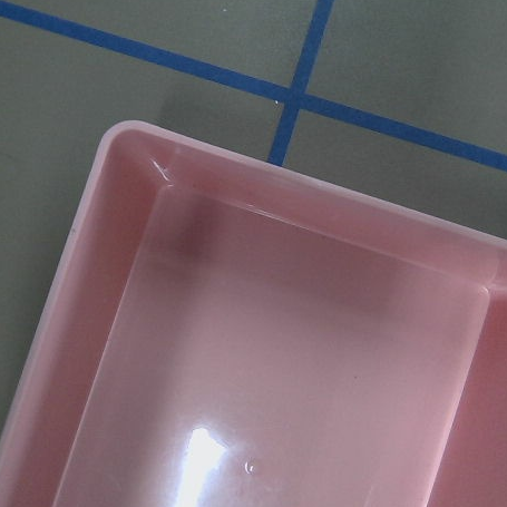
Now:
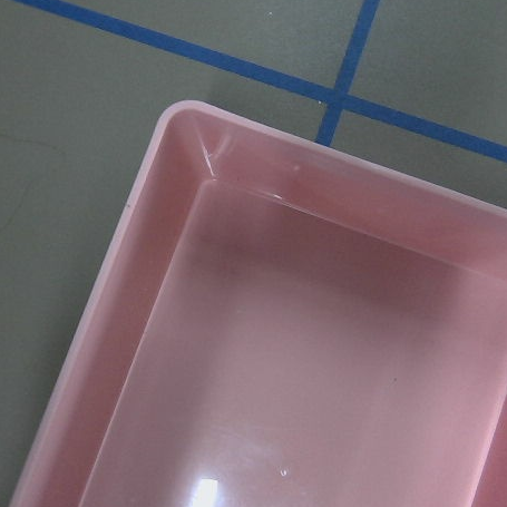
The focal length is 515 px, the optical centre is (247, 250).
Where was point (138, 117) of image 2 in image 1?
[93, 122]
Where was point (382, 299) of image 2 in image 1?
[342, 298]
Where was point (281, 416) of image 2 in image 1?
[245, 415]
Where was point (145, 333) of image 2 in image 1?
[109, 340]
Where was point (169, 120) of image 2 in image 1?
[112, 141]
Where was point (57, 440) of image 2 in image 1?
[17, 460]
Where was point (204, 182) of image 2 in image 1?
[161, 188]
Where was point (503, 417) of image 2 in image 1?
[459, 409]
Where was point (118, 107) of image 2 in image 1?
[72, 112]
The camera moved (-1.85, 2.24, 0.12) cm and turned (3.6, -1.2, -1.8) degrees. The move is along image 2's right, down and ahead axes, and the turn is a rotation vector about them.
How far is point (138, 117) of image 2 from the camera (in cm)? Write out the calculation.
Match in image 1: (93, 122)
Lens distortion: small
With the camera's turn undone = (93, 122) rotated by (-3.6, 1.2, 1.8) degrees = (110, 152)
Shift in y = 152 - 117 = 35 px
Pixels from centre = 152 - 250 = -98 px
Depth = (focal length × move down - pixels from centre × move ahead) / shift = (515 × 2.24 - (-98) × 0.12) / 35 = (1153.6 - (-11.76)) / 35 = 1165.36 / 35 = 33.3 cm
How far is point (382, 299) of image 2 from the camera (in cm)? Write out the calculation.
Match in image 1: (342, 298)
Lens distortion: small
With the camera's turn undone = (342, 298) rotated by (-3.6, 1.2, 1.8) degrees = (352, 334)
Shift in y = 334 - 299 = 35 px
Pixels from centre = 334 - 250 = 84 px
Depth = (focal length × move down - pixels from centre × move ahead) / shift = (515 × 2.24 - 84 × 0.12) / 35 = (1153.6 - 10.08) / 35 = 1143.52 / 35 = 32.7 cm
